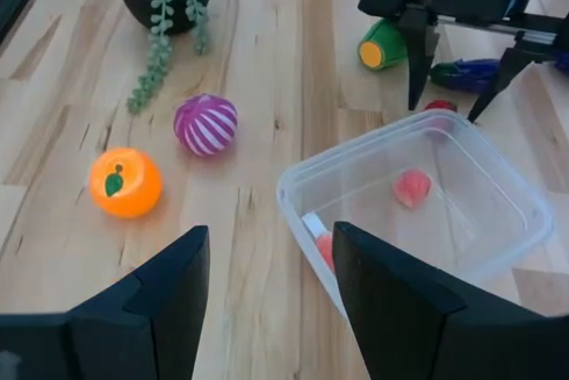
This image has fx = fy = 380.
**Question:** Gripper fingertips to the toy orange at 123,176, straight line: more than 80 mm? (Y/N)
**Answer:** Y.

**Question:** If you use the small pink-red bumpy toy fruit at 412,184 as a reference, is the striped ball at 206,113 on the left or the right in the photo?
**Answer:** Left.

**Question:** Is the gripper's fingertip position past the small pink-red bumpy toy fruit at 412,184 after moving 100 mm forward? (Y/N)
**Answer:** N.

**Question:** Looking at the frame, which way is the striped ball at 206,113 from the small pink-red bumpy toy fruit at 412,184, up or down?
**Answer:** Up.

